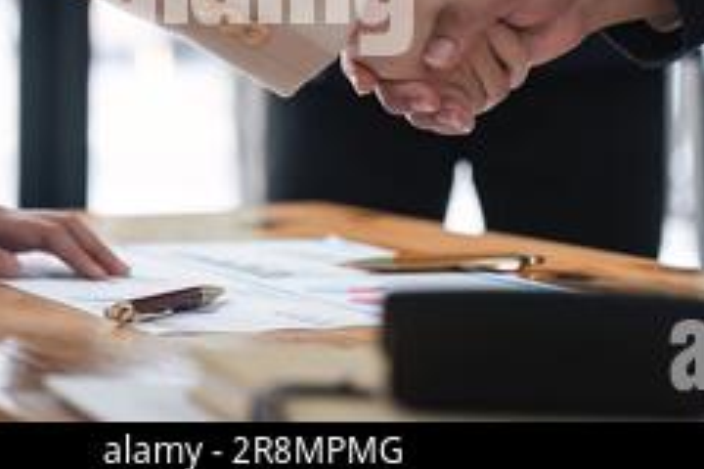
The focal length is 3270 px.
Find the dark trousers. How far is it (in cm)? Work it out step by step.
Location: (508, 153)
Edge pixels: (268, 148), (664, 165)
Size in the image = √((664 - 268)² + (165 - 148)²) = 396 px
Real size ≈ 39.1 cm
Distance from the camera = focal length × real size / size in the image = 3270 × 39.1 / 396 = 322.9 cm
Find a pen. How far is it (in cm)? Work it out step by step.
Location: (450, 265)
Edge pixels: (347, 265), (541, 262)
Size in the image = √((541 - 347)² + (265 - 262)²) = 194 px
Real size ≈ 15.7 cm
Distance from the camera = focal length × real size / size in the image = 3270 × 15.7 / 194 = 264.6 cm
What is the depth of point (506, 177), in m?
3.22
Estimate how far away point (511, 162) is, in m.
3.21
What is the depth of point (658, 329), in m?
1.93
